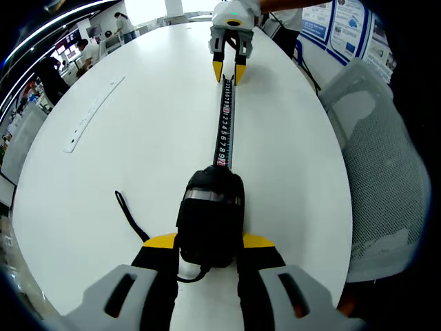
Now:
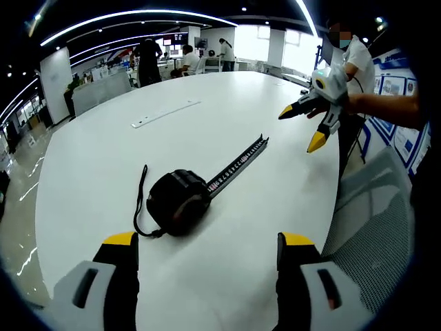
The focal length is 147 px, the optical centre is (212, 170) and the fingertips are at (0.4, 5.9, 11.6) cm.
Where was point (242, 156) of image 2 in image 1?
[222, 108]
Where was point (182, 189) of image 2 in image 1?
[223, 204]
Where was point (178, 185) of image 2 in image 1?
[216, 204]
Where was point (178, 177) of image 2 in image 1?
[206, 194]
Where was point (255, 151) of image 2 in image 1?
[231, 95]
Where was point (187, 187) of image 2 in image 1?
[224, 197]
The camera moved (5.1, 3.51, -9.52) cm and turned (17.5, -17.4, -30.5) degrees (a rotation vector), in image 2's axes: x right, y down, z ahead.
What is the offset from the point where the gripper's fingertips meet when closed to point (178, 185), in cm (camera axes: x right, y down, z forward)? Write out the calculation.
In image 1: (216, 204)
Lens distortion: small
Without the rotation = (216, 204) rotated by (-17.5, 17.4, 30.5) degrees = (229, 267)
Disparity in y = 267 - 185 = 82 px
Pixels from centre = 267 - 170 = 97 px
Depth = (focal length * move down - pixels from centre * move ahead) / disparity = (147 * 3.51 - 97 * (-9.52)) / 82 = (515.97 - (-923.44)) / 82 = 1439.41 / 82 = 17.6 cm
Right of the camera: about -4.2 cm
Down from the camera: about 1.9 cm
Offset = (right, down, depth) - fingertips = (-4.2, 1.9, 17.6) - (0.4, 5.9, 11.6) = (-4.6, -4.0, 6.0) cm
Between the fingers? no
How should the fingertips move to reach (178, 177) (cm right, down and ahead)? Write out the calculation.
In image 1: (206, 194)
Lens distortion: small
Without the rotation = (206, 194) rotated by (-17.5, 17.4, 30.5) degrees = (225, 248)
Disparity in y = 248 - 177 = 71 px
Pixels from centre = 248 - 170 = 78 px
Depth = (focal length * move down - pixels from centre * move ahead) / disparity = (147 * 3.51 - 78 * (-9.52)) / 71 = (515.97 - (-742.56)) / 71 = 1258.53 / 71 = 17.7 cm
Right of the camera = (x - centre x) * depth / focal length = (178 - 212) * 17.7 / 147 = -4.1 cm
Down from the camera = (y - centre y) * depth / focal length = (177 - 170) * 17.7 / 147 = 0.8 cm
Offset = (right, down, depth) - fingertips = (-4.1, 0.8, 17.7) - (0.4, 5.9, 11.6) = (-4.5, -5.1, 6.1) cm
Between the fingers? no
